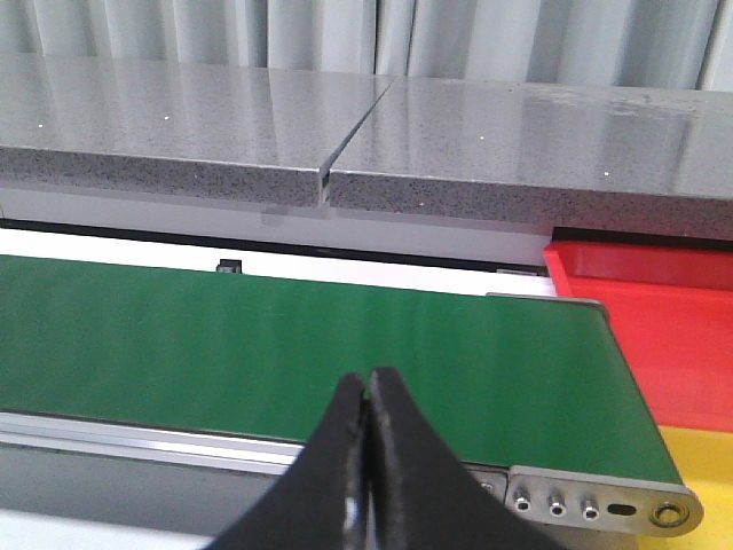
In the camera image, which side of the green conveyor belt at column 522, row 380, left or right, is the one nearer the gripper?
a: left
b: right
a

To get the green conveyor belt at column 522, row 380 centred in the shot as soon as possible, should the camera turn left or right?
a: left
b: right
b

